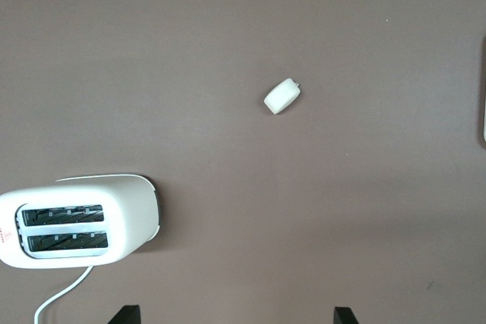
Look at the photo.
For a 2 centimetres opening, is the power adapter located at 282,95 narrow enough? Answer: no
Kindly provide the distance between the toaster located at 69,228 and the power adapter located at 282,95. Use cm. Answer: about 42.1 centimetres
